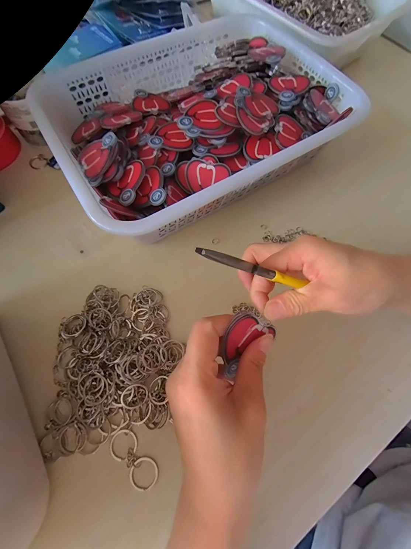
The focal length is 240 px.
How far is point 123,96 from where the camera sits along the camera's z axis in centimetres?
34.4

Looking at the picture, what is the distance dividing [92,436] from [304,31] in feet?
1.880

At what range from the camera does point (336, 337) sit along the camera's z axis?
257 mm

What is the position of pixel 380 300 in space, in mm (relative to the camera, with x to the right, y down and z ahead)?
(123, 18, 167)

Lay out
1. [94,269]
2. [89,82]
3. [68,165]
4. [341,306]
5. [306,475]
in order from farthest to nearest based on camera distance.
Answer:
1. [89,82]
2. [94,269]
3. [68,165]
4. [306,475]
5. [341,306]

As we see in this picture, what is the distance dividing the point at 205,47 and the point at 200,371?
46.0cm

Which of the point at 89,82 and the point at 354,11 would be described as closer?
the point at 89,82

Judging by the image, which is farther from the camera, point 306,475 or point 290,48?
point 290,48

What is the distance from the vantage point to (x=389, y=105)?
16.34 inches

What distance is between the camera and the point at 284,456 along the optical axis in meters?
0.219

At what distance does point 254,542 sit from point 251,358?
0.148 meters

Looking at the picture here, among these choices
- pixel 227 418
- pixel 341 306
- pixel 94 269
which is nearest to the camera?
pixel 227 418

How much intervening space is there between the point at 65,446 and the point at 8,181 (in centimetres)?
34.7

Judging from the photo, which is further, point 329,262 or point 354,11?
point 354,11

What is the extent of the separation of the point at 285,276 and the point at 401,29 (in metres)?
0.608

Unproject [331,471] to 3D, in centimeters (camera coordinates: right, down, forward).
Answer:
(11.6, 18.1, 22.0)

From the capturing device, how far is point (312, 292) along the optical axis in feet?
0.564

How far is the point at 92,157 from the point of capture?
0.264 metres

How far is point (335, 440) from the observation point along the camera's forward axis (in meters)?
0.227

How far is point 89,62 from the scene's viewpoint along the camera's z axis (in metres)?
0.305

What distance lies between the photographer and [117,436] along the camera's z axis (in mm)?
222

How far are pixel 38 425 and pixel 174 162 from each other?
0.983 ft

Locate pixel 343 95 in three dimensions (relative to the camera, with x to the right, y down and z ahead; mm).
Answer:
(177, -230, 306)
